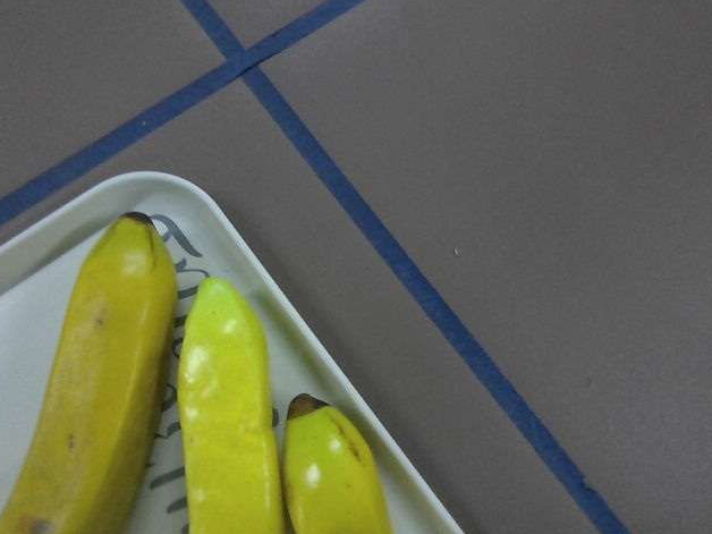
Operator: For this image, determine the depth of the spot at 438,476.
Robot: about 21.2 cm
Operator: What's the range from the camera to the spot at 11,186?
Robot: about 21.9 cm
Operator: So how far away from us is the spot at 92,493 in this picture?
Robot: about 16.5 cm
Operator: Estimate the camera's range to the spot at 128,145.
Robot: about 22.7 cm
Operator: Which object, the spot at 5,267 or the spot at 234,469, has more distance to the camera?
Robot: the spot at 5,267
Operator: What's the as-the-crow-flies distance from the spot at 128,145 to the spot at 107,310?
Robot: about 8.5 cm
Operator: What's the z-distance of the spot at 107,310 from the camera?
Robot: about 17.6 cm
